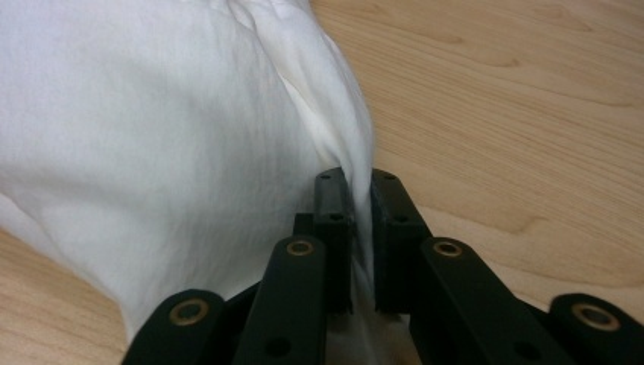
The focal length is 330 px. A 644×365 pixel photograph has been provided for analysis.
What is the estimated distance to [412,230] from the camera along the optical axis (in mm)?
75

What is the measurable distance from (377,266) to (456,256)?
0.020 metres

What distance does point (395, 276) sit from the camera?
77 mm

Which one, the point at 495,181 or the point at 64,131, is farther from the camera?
the point at 495,181

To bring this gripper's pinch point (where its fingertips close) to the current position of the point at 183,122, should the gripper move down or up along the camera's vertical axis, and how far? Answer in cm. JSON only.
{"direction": "up", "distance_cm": 2.5}

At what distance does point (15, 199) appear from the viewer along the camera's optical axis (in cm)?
9.1

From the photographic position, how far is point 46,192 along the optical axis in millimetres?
90

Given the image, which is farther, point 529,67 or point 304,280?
point 529,67

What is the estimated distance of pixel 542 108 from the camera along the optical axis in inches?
6.66

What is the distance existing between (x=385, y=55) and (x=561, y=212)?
10.9 cm

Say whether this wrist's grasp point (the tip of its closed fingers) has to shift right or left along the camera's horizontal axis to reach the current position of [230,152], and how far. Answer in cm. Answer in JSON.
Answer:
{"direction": "left", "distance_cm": 3.7}

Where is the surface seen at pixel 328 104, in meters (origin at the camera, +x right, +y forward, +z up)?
(0.003, 0.114, 0.027)

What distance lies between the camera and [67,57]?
4.22 inches

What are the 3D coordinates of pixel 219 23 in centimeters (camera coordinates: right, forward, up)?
(-4.1, 13.1, 6.3)

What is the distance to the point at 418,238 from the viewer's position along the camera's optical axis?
7.6 cm

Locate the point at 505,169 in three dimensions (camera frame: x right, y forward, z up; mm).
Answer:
(82, 146, 6)

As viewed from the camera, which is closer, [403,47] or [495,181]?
[495,181]

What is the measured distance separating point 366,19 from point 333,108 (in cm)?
10.0

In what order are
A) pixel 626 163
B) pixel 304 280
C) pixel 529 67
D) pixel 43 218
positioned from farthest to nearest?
pixel 529 67
pixel 626 163
pixel 43 218
pixel 304 280

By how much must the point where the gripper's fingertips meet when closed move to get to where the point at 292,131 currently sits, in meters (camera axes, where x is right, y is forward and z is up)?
(-0.019, 0.002, 0.024)

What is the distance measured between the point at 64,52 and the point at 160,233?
0.072 m

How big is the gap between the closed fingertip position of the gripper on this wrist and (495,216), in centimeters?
6.6

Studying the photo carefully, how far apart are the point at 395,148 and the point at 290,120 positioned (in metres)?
0.052

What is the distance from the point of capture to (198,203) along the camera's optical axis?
0.094 meters

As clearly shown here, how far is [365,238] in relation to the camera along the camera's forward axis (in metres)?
0.092

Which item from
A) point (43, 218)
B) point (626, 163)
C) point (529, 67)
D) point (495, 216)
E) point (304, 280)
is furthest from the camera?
point (529, 67)

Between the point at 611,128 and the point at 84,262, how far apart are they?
23.3 centimetres
